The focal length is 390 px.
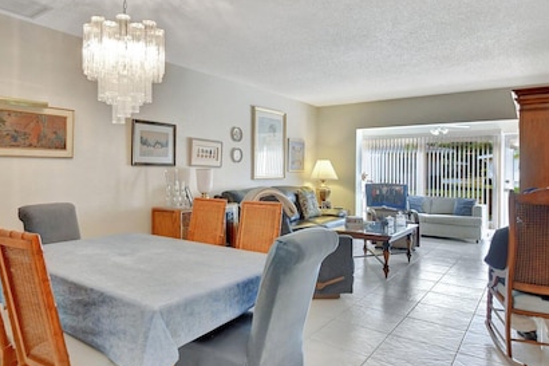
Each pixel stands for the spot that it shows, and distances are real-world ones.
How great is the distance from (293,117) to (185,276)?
5577 mm

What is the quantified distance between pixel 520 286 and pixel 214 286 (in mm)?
1994

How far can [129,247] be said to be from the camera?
8.11ft

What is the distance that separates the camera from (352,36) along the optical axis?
375cm

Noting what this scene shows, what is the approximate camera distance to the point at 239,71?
5019mm

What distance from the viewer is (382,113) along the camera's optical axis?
718 cm

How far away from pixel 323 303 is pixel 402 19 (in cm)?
256

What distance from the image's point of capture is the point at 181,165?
187 inches

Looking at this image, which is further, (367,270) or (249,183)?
(249,183)

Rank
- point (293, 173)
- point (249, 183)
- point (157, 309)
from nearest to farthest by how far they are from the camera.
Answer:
point (157, 309) < point (249, 183) < point (293, 173)

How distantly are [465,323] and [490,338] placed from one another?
0.27 meters

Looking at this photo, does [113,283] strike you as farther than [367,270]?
No

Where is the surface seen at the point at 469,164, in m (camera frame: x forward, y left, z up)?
(8.31, -3.86, 0.40)

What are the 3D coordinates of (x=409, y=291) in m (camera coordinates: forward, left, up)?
(4.11, -1.31, -1.07)

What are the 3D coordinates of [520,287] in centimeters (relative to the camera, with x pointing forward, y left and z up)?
(263, -150, -64)

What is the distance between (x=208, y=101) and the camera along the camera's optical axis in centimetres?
512

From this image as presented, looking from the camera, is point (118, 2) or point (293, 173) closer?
point (118, 2)

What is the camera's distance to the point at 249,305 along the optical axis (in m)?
1.93

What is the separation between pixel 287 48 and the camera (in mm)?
4114

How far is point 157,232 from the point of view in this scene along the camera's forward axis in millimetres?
4258

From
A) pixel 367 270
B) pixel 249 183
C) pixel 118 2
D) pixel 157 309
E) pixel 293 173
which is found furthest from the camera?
pixel 293 173

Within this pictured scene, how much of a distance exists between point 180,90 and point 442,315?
3582 mm

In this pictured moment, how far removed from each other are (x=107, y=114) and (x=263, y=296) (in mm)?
3041
